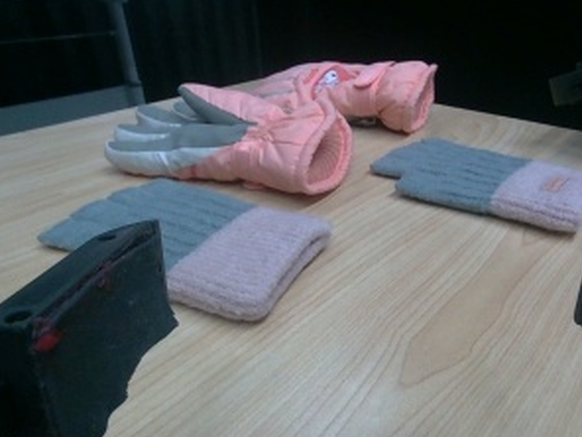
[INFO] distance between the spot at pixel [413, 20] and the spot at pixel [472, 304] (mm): 655
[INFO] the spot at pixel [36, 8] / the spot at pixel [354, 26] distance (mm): 1373
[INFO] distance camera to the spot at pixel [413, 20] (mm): 712
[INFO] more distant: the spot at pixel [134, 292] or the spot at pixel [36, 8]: spot at pixel [36, 8]
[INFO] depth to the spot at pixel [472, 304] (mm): 191
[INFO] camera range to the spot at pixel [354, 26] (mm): 843
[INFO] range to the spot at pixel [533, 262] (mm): 215
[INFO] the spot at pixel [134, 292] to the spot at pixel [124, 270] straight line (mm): 6
